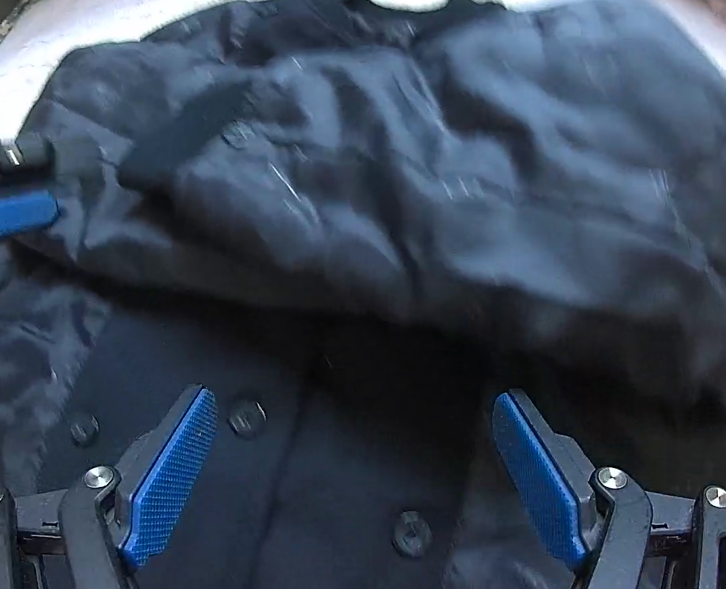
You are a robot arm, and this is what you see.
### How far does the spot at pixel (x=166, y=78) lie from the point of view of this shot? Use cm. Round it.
About 22 cm

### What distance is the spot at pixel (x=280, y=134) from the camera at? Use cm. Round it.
About 16 cm

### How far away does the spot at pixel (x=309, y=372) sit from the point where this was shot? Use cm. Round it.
About 16 cm

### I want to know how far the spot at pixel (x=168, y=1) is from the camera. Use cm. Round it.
About 39 cm

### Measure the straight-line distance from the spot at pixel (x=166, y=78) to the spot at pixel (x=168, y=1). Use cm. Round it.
About 31 cm

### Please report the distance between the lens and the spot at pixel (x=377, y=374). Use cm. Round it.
About 15 cm

